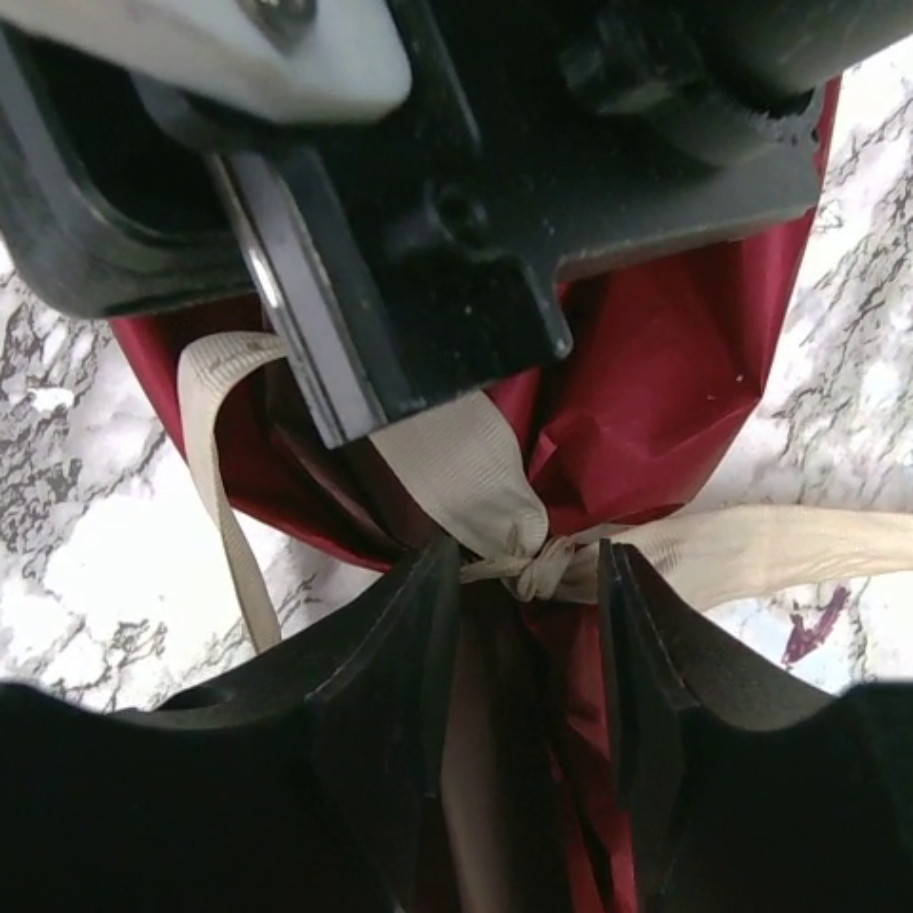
Prompt: Tell me the gap between the fingertips and the maroon wrap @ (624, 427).
Response: ~1.3 inches.

Prompt: How far is the beige ribbon from the end of the gripper fingers?
Response: ~1.0 inches.

